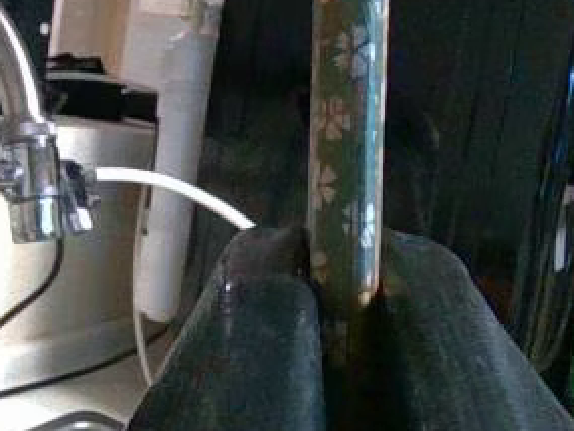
<question>Pixel column 160, row 154 and pixel column 367, row 33: which one is nearer to the camera?</question>
<answer>Pixel column 367, row 33.</answer>
<question>What depth does the camera see pixel column 333, row 250 at (cm)?</question>
<answer>8.2 centimeters.</answer>
<question>how far away is pixel column 160, row 154 from pixel column 367, row 33
Give it in cm.</question>
<answer>63.2 centimeters.</answer>
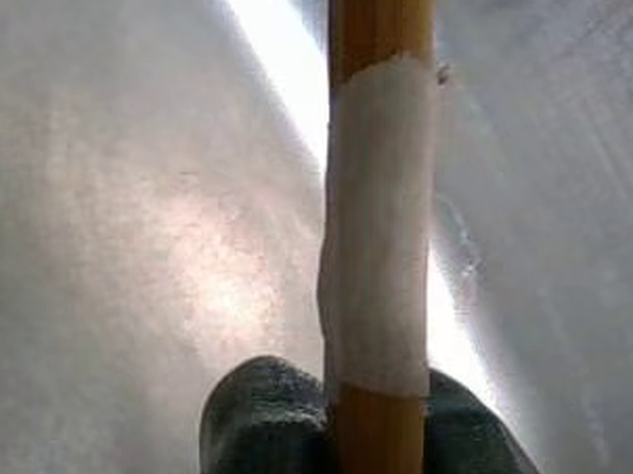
<question>Pixel column 210, row 305 and pixel column 42, row 342: which one is nearer to the camera?</question>
<answer>Pixel column 42, row 342.</answer>
<question>What depth does the camera see pixel column 504, row 17 at (cm)?</question>
<answer>27.6 centimeters.</answer>
<question>how far away is pixel column 122, row 68 from pixel column 42, row 342
Give it in cm.</question>
<answer>9.2 centimeters.</answer>
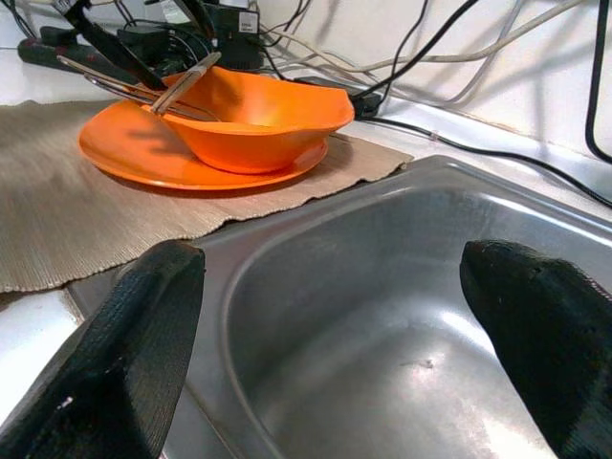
<question>Pixel column 179, row 121 and pixel column 556, row 25: which one is nearer to the camera?</question>
<answer>Pixel column 179, row 121.</answer>
<question>What depth does the camera see pixel column 420, row 81 at (cm)?</question>
<answer>54.0 centimeters.</answer>
<question>how far away is pixel column 420, row 81 from pixel column 179, row 121
Give it in cm.</question>
<answer>38.9 centimeters.</answer>
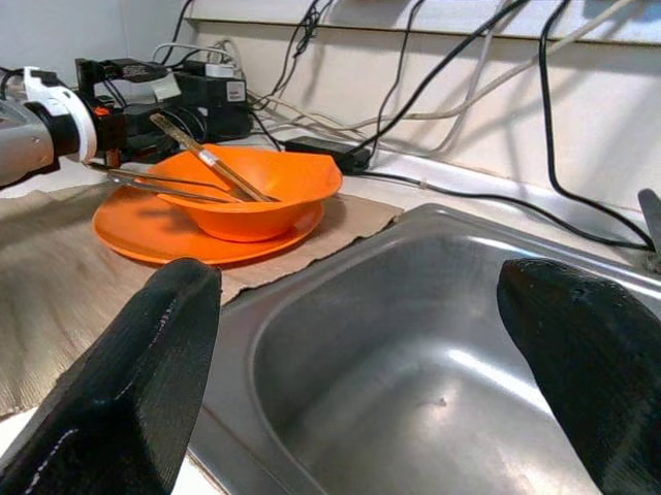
<question>Pixel column 470, row 224 and pixel column 300, row 91: which one is nearer to the camera?</question>
<answer>Pixel column 470, row 224.</answer>
<question>What depth does the camera see pixel column 642, row 314 at (cm)?</question>
<answer>6.6 centimeters.</answer>
<question>how far away is pixel column 642, row 314 from pixel column 300, row 91
Give it in cm.</question>
<answer>73.8 centimeters.</answer>
